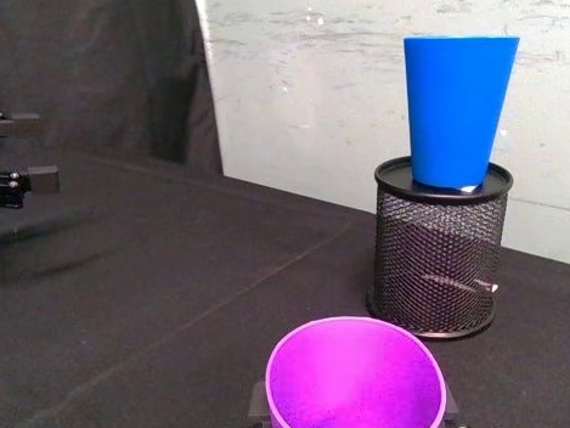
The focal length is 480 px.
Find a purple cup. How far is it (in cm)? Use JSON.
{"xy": [355, 387], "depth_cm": 16.8}
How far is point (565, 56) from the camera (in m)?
0.574
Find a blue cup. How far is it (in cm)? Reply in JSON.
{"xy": [457, 77], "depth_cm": 24.9}
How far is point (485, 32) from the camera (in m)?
0.624
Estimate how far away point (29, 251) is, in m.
0.437
